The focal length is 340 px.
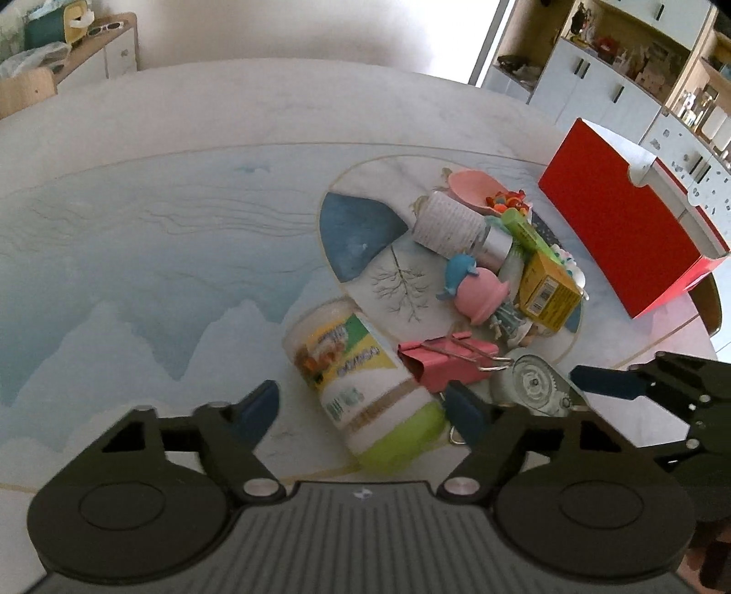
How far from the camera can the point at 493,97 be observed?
0.55 m

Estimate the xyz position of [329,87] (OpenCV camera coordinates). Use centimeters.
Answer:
(-4.4, -30.0, 39.7)

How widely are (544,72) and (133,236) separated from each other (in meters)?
2.83

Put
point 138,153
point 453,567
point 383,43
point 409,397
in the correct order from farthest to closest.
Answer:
point 383,43, point 138,153, point 409,397, point 453,567

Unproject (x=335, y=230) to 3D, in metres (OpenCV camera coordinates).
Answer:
(-0.019, -0.057, 0.247)

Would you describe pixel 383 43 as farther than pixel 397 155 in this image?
Yes

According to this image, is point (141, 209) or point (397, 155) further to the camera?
point (397, 155)

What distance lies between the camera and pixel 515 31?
2.01m

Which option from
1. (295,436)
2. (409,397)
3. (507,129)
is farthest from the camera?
(507,129)

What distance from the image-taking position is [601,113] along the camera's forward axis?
5.040 feet

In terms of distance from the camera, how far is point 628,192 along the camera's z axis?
0.25 meters

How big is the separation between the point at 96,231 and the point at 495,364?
0.30 m

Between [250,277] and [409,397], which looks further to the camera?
[250,277]

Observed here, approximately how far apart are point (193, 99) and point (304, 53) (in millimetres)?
870

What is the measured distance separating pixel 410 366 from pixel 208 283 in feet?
0.43

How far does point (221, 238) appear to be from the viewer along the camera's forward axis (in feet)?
0.72

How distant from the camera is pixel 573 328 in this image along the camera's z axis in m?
0.25

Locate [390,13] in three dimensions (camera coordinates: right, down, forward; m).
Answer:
(0.101, -1.023, 0.860)

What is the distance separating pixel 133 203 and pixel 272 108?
204 millimetres

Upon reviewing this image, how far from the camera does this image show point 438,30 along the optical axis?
37.23 inches

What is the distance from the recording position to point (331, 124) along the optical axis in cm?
33.7

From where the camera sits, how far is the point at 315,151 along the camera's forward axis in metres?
0.30

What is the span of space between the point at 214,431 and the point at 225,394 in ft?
0.30
